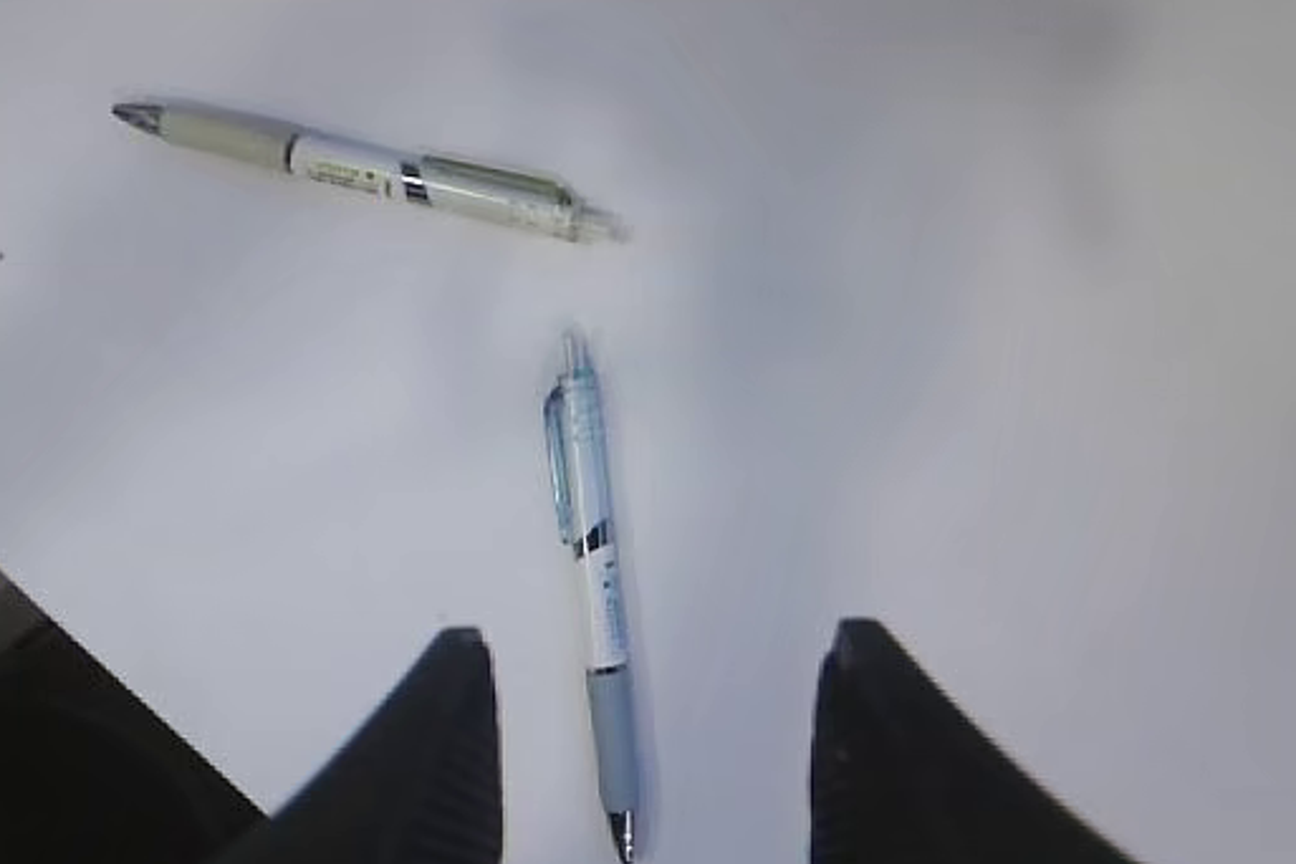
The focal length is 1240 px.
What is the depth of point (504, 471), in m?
0.360
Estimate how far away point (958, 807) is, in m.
0.084
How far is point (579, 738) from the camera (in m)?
0.358
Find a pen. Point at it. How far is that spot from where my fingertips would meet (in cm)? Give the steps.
Where the fingertips would meet: pixel (646, 659), depth ~ 12.1 cm
Pen: pixel (572, 420), depth ~ 35.1 cm
Forward = object depth - fingertip depth = 35.1 - 12.1 = 23.0 cm
Right of the fingertips ~ -2.3 cm
Down from the fingertips ~ -1.9 cm
Total distance = sqrt(forward**2 + right**2 + down**2) = sqrt(23.0**2 + (-2.3)**2 + (-1.9)**2) = 23.2 cm
